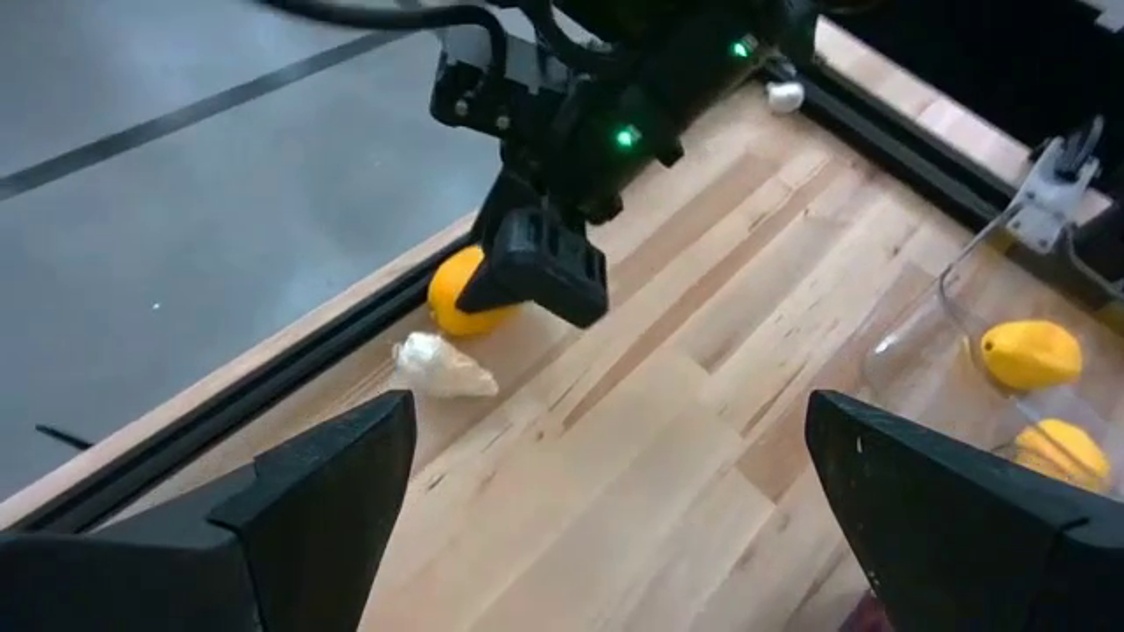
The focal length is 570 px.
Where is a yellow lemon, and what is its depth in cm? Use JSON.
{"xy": [1028, 348], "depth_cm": 43.5}
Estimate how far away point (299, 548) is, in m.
0.068
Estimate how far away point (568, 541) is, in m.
0.351
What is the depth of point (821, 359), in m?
0.451
